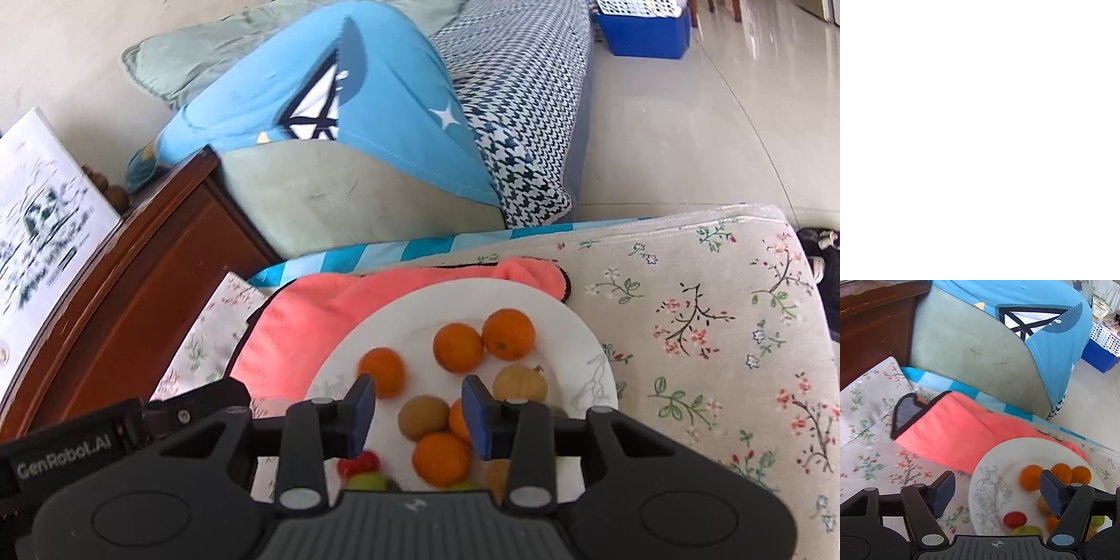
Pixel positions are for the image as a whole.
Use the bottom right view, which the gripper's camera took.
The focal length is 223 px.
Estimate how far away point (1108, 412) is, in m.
1.193
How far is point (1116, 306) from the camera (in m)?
1.862
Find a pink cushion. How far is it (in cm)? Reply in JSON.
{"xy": [951, 430], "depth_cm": 28.5}
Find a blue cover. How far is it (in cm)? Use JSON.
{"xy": [998, 288], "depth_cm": 30.5}
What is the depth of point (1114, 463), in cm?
37.4
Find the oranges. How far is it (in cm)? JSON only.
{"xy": [1030, 478], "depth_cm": 27.0}
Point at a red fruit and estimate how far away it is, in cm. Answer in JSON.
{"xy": [1015, 518], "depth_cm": 22.2}
